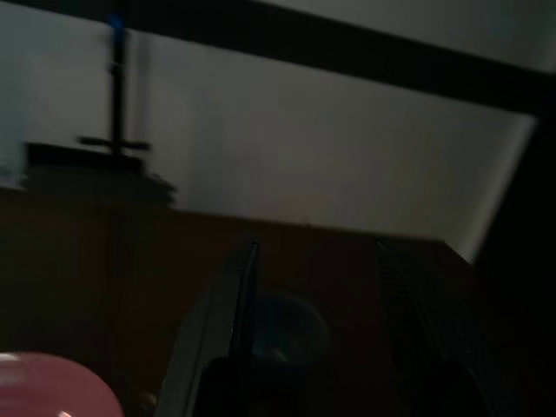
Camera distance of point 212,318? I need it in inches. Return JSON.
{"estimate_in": 2.9}
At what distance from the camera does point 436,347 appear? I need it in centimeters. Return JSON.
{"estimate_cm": 6.7}
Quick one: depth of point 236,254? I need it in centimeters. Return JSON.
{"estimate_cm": 9.6}
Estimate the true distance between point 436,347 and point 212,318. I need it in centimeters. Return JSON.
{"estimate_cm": 4.5}
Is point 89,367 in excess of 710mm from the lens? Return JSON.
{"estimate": false}
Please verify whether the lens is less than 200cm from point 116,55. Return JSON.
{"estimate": true}
